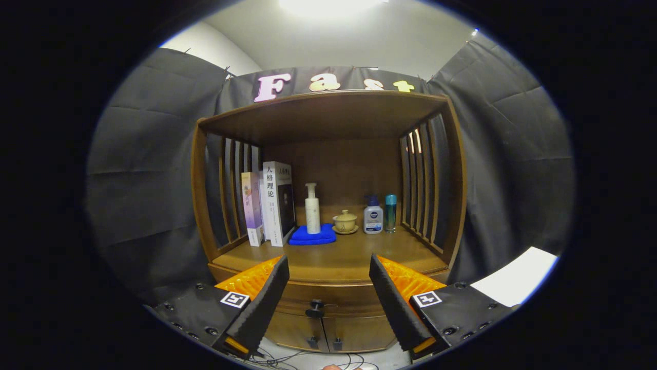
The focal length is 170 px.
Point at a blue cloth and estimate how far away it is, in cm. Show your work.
Location: (302, 238)
Opposite edges: (291, 236), (334, 233)
Size in the image = √((334 − 291)² + (236 − 233)²) = 43 px
Physical size ≈ 12.6 cm
Depth = focal length × physical size / size in the image = 170 × 12.6 / 43 = 49.8 cm
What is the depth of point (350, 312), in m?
0.26
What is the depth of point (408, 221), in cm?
54.7
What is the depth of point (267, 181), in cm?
42.6
